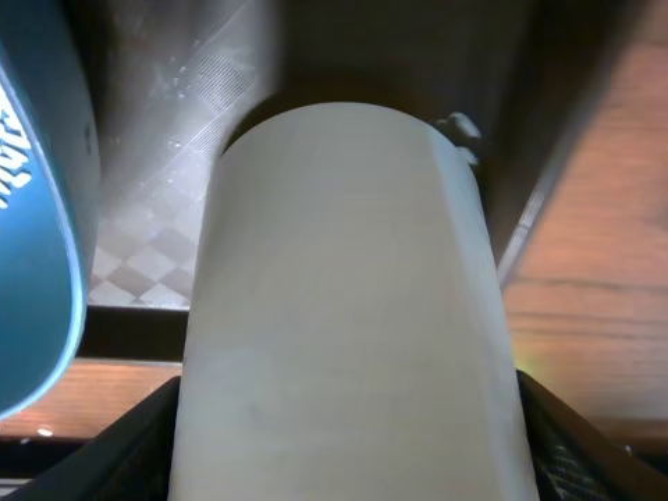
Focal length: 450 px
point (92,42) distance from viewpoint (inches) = 4
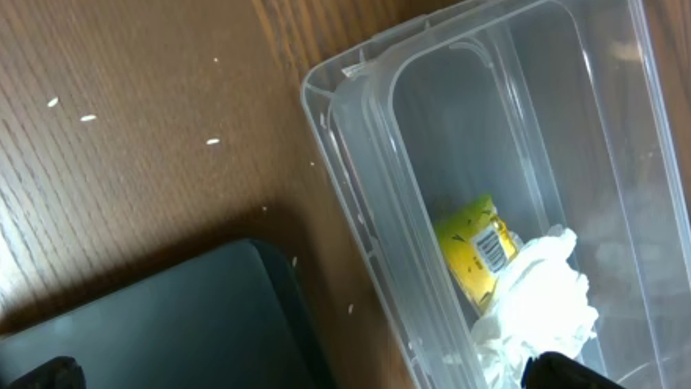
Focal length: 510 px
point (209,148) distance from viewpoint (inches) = 11
